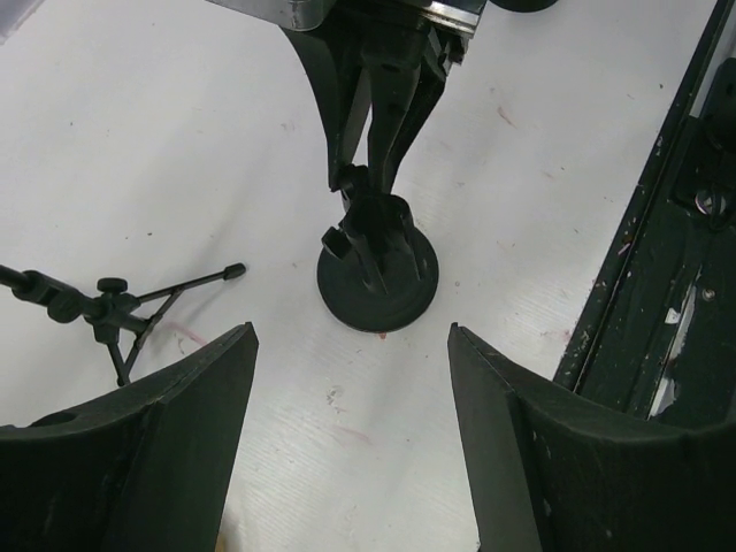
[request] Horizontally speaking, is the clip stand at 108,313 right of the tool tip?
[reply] no
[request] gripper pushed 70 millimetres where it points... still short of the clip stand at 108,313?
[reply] yes
